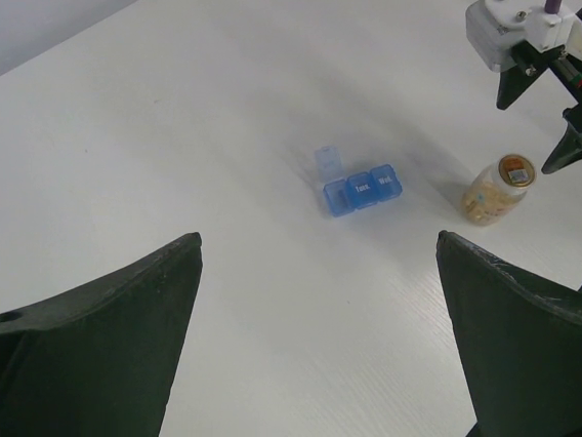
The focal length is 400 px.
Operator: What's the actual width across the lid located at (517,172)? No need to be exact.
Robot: 4 centimeters
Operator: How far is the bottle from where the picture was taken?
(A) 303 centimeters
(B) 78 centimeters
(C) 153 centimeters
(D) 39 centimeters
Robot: D
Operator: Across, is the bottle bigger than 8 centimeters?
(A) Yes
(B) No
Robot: B
